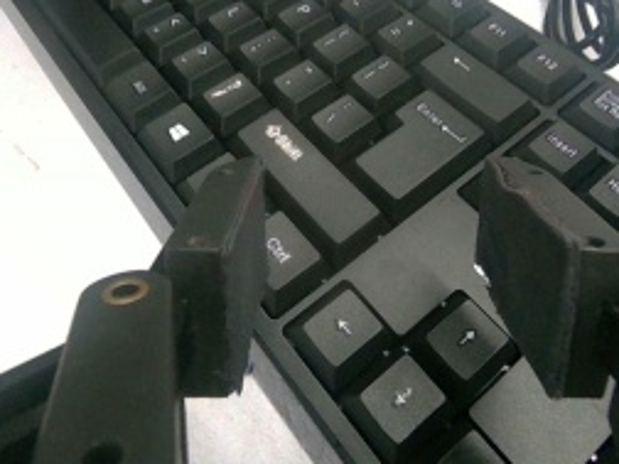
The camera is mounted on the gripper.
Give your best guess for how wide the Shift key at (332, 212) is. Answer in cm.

about 1.7 centimetres

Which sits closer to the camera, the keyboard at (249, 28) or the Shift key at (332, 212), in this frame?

the Shift key

